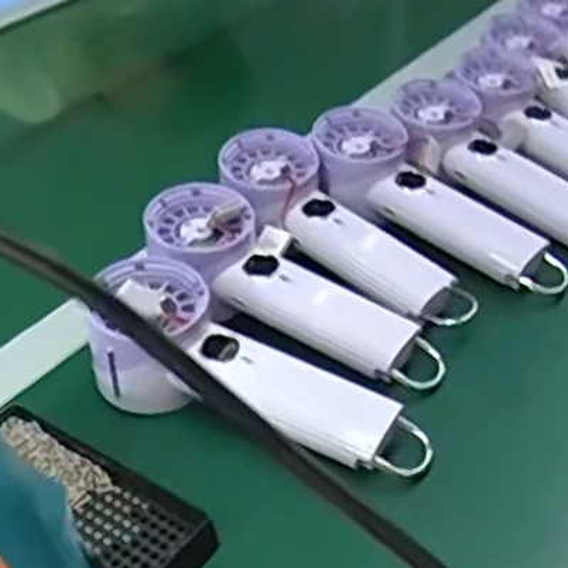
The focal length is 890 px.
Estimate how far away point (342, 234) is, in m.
0.55
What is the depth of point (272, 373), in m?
0.44
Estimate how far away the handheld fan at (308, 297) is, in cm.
52.4
